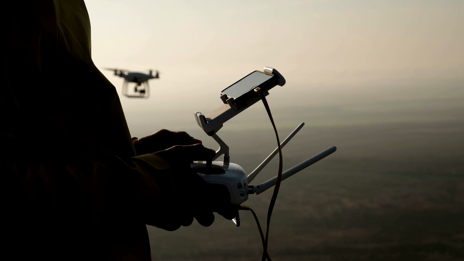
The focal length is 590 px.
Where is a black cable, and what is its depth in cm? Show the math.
Pixel: (278, 173)
Endpoints: (259, 87), (264, 260)
Span in pixels = √((264 - 259)² + (260 - 87)²) = 173 px
Real span ≈ 23.0 cm
Depth = focal length · real span / span in pixels = 590 · 23.0 / 173 = 78.4 cm
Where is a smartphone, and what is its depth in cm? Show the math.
Pixel: (247, 84)
Endpoints: (223, 94), (272, 74)
Span in pixels = √((272 - 223)² + (94 - 74)²) = 53 px
Real span ≈ 7.4 cm
Depth = focal length · real span / span in pixels = 590 · 7.4 / 53 = 82.4 cm
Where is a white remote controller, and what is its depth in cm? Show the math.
Pixel: (232, 170)
Endpoints: (236, 225), (255, 71)
Span in pixels = √((255 - 236)² + (225 - 71)²) = 155 px
Real span ≈ 21.4 cm
Depth = focal length · real span / span in pixels = 590 · 21.4 / 155 = 81.5 cm
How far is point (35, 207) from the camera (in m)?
0.558
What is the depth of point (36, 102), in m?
0.589
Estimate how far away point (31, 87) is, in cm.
58.0
